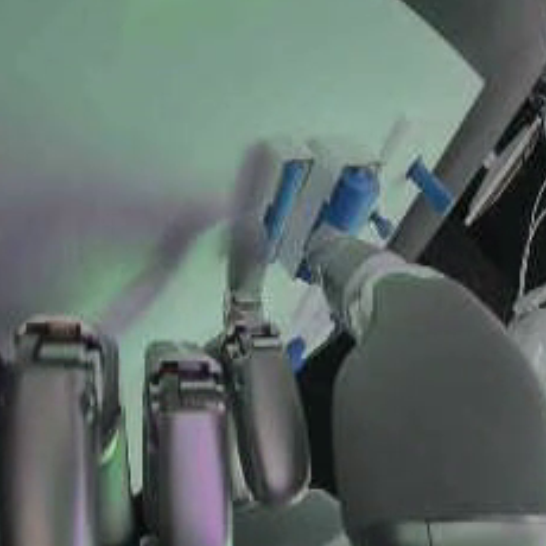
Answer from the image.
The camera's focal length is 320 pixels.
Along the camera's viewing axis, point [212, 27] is 0.084 m out.
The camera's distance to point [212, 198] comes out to 0.128 m.
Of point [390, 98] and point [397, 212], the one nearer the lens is point [390, 98].
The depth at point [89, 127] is 0.077 m.
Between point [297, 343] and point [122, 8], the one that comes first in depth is point [122, 8].
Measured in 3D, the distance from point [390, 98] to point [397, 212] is 0.170 m.
